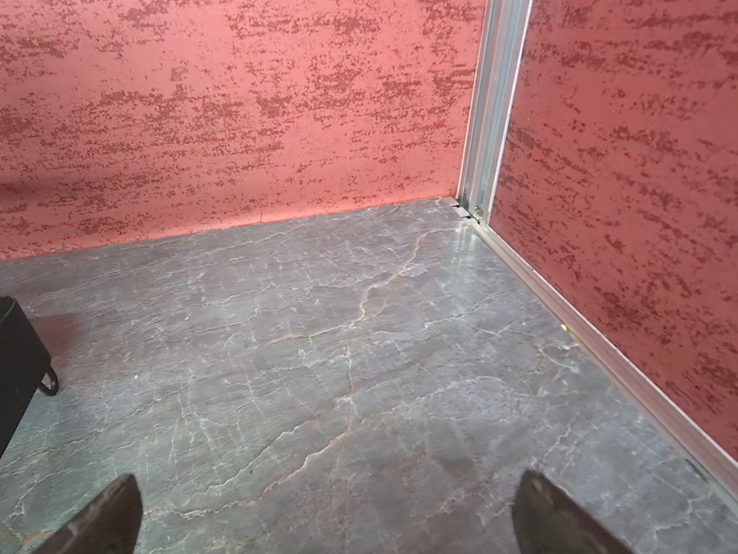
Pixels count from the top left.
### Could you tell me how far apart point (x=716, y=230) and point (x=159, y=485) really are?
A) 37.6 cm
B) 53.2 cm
A) 37.6 cm

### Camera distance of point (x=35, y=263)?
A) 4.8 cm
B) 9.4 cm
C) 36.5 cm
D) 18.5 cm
C) 36.5 cm

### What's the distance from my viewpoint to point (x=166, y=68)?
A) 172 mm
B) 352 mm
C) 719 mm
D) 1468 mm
B) 352 mm

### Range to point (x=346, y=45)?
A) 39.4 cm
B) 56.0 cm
A) 39.4 cm

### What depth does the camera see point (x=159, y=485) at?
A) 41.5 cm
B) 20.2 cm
B) 20.2 cm

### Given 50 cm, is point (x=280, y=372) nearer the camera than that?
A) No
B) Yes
B) Yes

